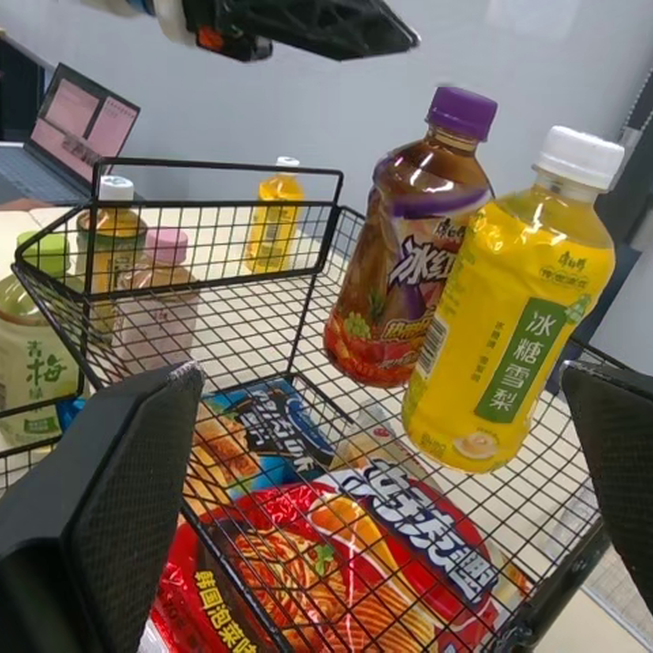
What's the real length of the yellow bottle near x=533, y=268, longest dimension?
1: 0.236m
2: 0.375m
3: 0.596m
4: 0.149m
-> 4
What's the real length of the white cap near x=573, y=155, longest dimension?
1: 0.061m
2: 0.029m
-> 2
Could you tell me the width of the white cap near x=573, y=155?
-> 0.017m
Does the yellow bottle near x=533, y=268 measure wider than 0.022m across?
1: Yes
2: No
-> 1
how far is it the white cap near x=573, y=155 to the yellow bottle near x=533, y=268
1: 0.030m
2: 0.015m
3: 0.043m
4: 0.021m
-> 3
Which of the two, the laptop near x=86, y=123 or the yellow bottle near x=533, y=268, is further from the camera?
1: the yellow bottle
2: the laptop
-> 2
